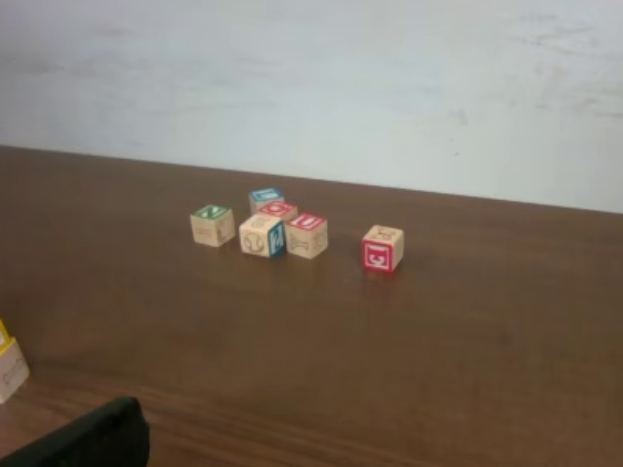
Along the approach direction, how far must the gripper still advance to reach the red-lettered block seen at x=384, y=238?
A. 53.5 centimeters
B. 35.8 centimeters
B.
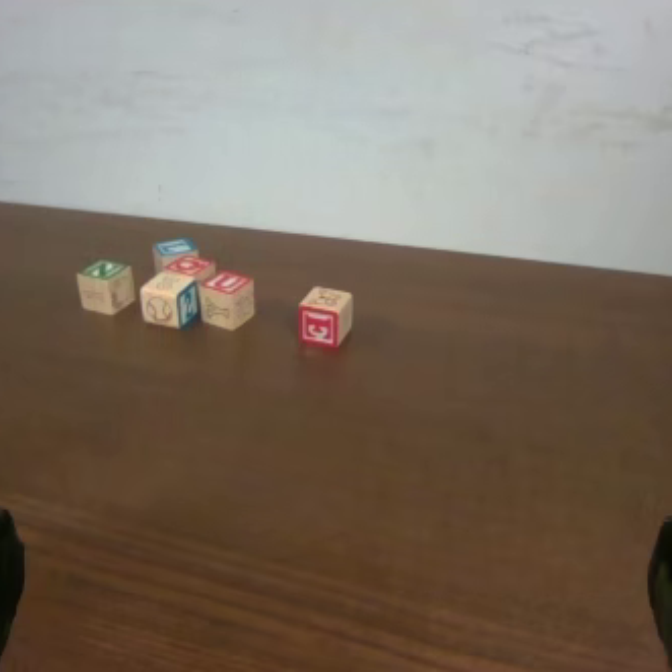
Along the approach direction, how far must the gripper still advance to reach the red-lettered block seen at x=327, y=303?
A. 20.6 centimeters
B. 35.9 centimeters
B.
